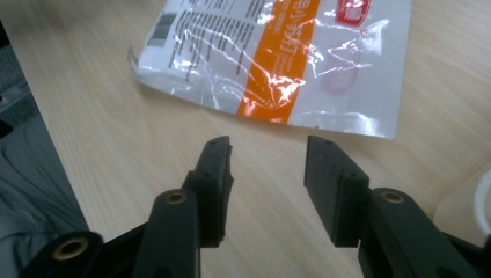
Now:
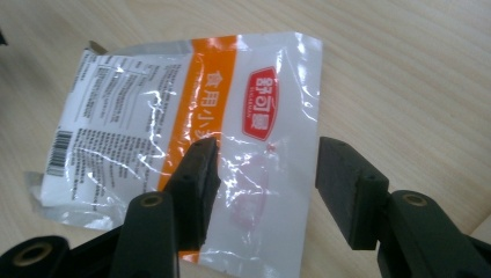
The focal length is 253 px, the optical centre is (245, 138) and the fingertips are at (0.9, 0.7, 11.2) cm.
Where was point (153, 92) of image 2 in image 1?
out of view
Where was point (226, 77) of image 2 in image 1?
out of view
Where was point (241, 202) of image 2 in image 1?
[332, 76]
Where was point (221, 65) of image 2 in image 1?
out of view
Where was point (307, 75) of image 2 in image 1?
out of view
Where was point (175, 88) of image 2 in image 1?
out of view
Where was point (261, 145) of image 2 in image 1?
[353, 30]
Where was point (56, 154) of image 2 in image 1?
[158, 30]
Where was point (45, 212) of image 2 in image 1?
[139, 78]
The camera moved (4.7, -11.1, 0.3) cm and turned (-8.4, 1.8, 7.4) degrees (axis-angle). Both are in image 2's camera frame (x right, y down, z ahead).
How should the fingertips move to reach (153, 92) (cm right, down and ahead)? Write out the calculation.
Match in image 1: out of view, so can't triangulate
Depth by eye ~ 17.5 cm
Right of the camera = (x - centre x) * depth / focal length = (153 - 245) * 17.5 / 253 = -6.4 cm
Down from the camera = (y - centre y) * depth / focal length = (92 - 138) * 17.5 / 253 = -3.2 cm
Offset = (right, down, depth) - fingertips = (-6.4, -3.2, 17.5) - (0.9, 0.7, 11.2) = (-7.3, -3.9, 6.3) cm
Between the fingers? no
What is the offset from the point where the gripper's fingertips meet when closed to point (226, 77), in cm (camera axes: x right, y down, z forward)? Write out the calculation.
Match in image 1: out of view, so can't triangulate
Depth by eye ~ 17.2 cm
Right of the camera = (x - centre x) * depth / focal length = (226 - 245) * 17.2 / 253 = -1.3 cm
Down from the camera = (y - centre y) * depth / focal length = (77 - 138) * 17.2 / 253 = -4.1 cm
Offset = (right, down, depth) - fingertips = (-1.3, -4.1, 17.2) - (0.9, 0.7, 11.2) = (-2.2, -4.8, 6.0) cm
Between the fingers? no
